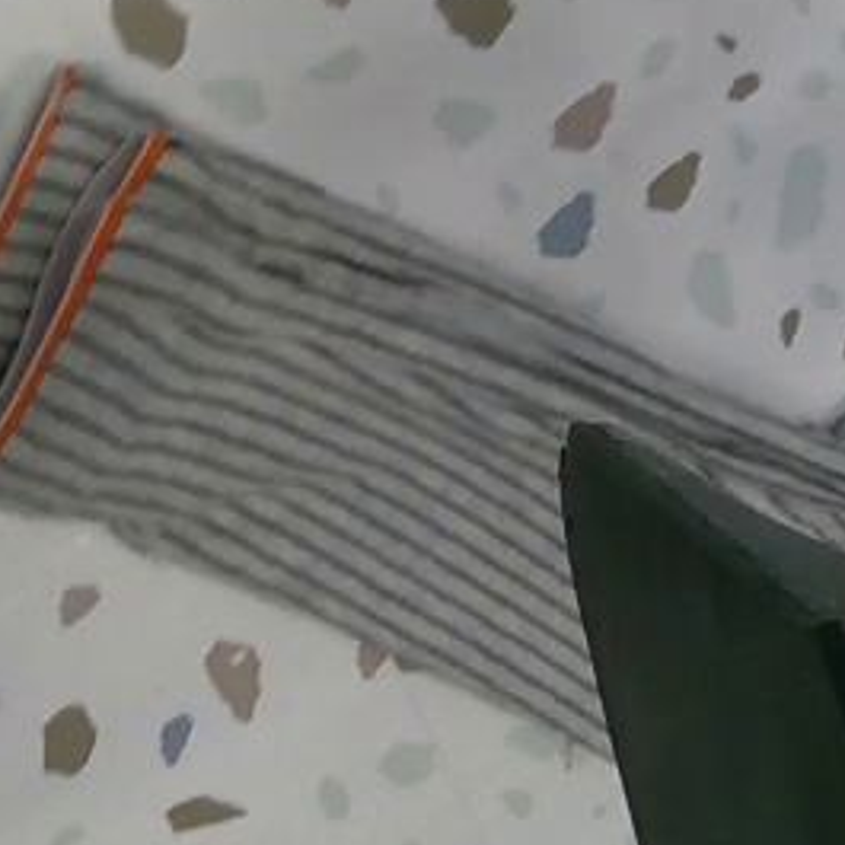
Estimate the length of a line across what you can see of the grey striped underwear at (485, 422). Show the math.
True size ≈ 9.3 cm
Edge pixels: (394, 655), (538, 290)
Size in pixels = sqrt((538 - 394)^2 + (655 - 290)^2) = 392 px
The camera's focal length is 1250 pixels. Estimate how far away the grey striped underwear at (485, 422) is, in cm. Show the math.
Depth = focal length * true size / size in pixels = 1250 * 9.3 / 392 = 29.7 cm
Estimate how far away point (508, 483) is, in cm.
30.1
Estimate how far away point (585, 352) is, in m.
0.304
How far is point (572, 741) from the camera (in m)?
0.314
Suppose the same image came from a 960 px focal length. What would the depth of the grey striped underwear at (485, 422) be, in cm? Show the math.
Depth = focal length * true size / size in pixels = 960 * 9.3 / 392 = 22.8 cm
